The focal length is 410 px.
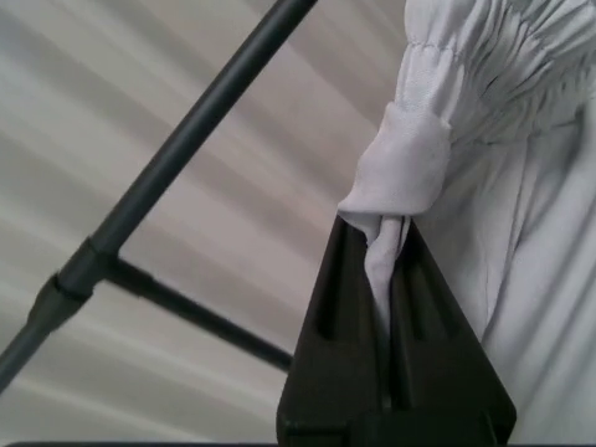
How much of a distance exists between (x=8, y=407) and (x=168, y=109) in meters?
0.780

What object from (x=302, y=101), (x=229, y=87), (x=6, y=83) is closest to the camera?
(x=229, y=87)

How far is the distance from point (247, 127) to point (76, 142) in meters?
0.352

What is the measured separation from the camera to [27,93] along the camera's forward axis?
0.823 metres

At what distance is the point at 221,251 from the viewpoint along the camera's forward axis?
1.028 metres

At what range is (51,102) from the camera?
0.837 metres

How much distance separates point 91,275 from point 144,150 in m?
0.589

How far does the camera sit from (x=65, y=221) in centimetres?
91.2

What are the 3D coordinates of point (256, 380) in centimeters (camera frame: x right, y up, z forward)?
(-11.8, -45.8, 118.6)

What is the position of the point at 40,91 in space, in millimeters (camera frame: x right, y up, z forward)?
(-496, 256, 827)

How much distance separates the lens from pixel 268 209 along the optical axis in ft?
3.376

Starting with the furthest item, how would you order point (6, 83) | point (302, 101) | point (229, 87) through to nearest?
1. point (302, 101)
2. point (6, 83)
3. point (229, 87)

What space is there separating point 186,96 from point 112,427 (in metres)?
0.861

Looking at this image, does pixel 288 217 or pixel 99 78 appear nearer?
pixel 99 78

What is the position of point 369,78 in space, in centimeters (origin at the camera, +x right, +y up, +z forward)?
(18.0, 36.2, 100.2)

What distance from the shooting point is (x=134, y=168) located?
906mm

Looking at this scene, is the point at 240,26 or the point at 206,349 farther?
the point at 206,349

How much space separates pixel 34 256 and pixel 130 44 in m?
0.496

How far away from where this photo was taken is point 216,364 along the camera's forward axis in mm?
1125

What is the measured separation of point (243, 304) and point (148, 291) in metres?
0.716

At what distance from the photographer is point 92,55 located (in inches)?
32.64

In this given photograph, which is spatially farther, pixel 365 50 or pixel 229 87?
pixel 365 50

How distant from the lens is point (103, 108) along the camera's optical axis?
0.863 metres
